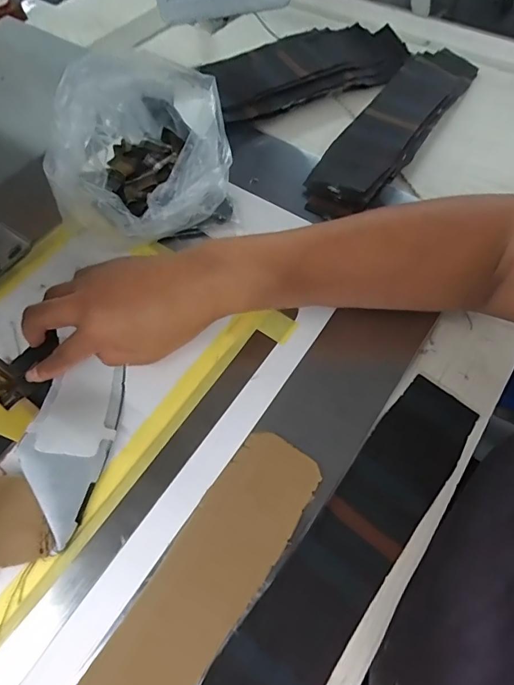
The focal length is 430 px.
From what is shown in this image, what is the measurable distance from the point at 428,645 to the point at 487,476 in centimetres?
10.1

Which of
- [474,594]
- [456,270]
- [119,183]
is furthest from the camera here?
[119,183]

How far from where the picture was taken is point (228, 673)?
249 mm

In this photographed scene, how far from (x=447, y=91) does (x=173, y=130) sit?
334mm

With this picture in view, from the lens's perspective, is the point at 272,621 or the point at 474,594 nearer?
the point at 474,594

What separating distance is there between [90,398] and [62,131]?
0.247 m

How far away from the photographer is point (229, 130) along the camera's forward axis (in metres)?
0.478

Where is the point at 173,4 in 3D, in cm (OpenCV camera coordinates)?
(-9.0, -36.5, 45.6)

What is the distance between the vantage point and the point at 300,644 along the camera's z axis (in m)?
0.256

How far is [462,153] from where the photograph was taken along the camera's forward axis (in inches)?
19.23

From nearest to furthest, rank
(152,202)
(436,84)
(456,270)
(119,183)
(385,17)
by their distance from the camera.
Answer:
(456,270) < (152,202) < (119,183) < (436,84) < (385,17)

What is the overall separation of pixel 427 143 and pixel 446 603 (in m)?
0.465

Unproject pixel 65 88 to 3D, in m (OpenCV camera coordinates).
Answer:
(-0.168, -0.223, 0.372)

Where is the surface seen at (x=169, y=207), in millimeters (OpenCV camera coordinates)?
(-78, -121, 380)

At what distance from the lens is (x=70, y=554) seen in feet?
0.924

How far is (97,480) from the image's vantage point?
30.2cm

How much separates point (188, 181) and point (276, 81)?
0.213m

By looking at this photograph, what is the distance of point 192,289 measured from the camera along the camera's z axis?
293mm

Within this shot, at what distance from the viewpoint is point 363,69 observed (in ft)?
1.686

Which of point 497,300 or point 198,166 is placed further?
point 198,166

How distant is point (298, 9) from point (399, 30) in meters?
0.170

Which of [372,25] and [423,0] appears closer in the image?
[372,25]

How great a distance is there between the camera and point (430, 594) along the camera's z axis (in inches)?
9.00
